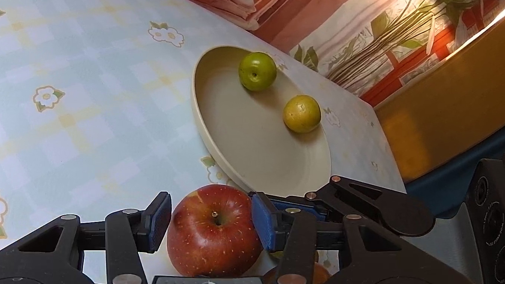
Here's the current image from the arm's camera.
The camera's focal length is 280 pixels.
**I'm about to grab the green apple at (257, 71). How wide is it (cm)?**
4.2

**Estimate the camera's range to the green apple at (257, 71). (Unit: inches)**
11.5

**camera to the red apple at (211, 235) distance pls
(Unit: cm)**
12.5

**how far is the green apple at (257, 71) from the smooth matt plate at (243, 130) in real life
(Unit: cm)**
6.8

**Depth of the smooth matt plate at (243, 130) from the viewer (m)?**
0.276

